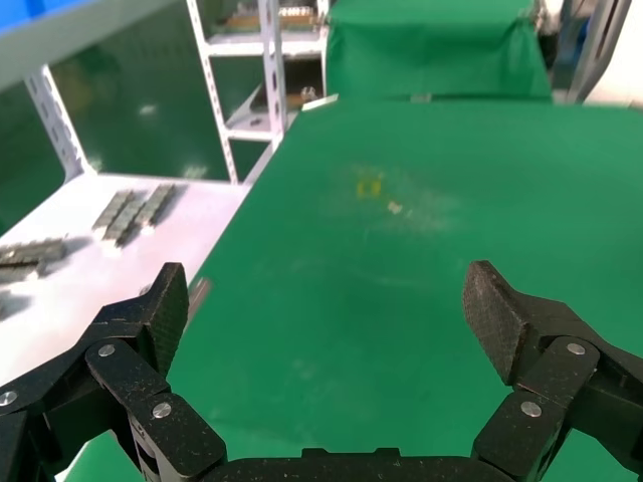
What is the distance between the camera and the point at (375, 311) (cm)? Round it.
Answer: 41 cm
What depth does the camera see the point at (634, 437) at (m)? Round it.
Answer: 0.10 m
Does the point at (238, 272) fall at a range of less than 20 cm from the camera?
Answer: no
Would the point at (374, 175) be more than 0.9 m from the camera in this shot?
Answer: no
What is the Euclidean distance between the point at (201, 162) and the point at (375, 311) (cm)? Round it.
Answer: 200 cm
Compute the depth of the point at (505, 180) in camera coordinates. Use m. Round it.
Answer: 0.57 m
